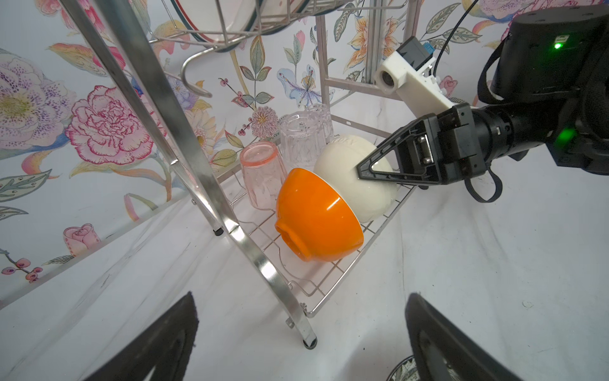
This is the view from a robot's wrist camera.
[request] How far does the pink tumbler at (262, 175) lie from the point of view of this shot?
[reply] The distance from the camera to the pink tumbler at (262, 175) is 0.30m.
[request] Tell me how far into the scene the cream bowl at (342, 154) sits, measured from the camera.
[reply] The cream bowl at (342, 154) lies at roughly 0.25m from the camera.
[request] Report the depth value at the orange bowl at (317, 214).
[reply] In this image, the depth of the orange bowl at (317, 214) is roughly 0.21m.
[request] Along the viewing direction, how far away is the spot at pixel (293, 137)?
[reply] The depth of the spot at pixel (293, 137) is 0.32m.
